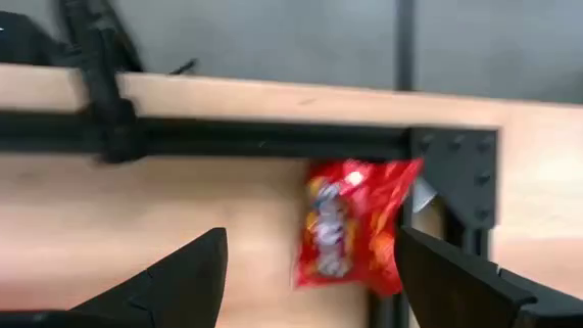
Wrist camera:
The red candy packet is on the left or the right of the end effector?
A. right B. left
A
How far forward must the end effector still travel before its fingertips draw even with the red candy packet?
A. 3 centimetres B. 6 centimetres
B
